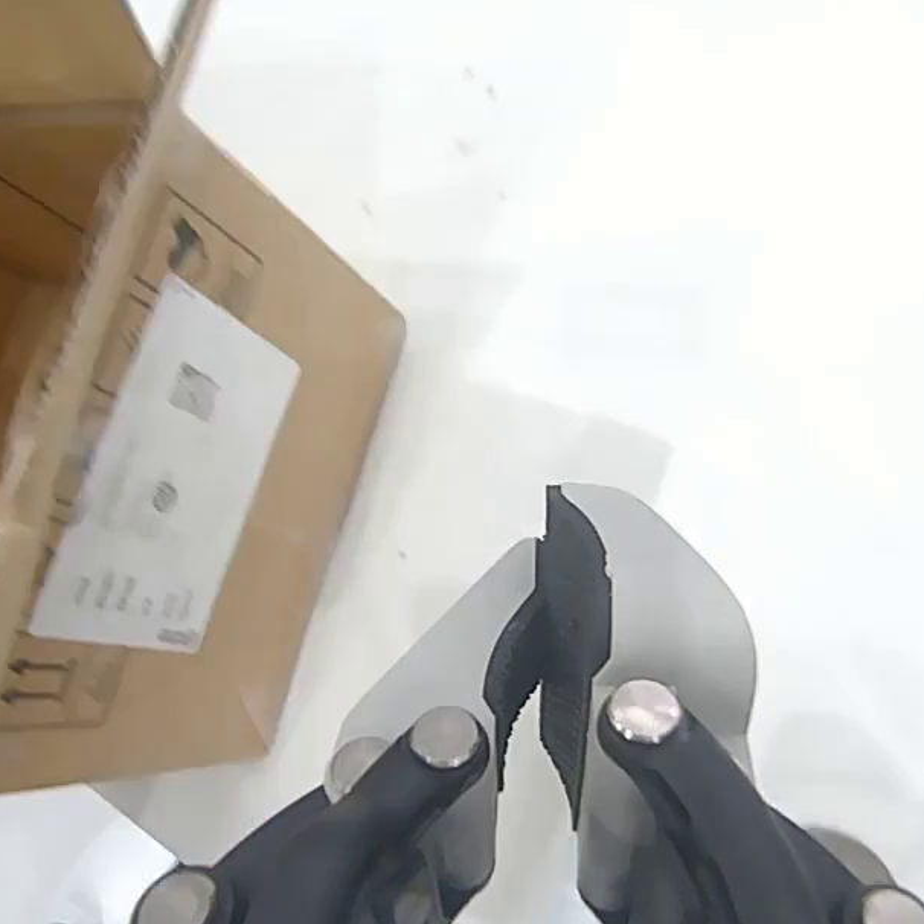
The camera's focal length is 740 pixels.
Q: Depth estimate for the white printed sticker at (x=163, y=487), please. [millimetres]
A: ~263 mm
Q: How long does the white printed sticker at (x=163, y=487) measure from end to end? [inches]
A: ~5.0 in
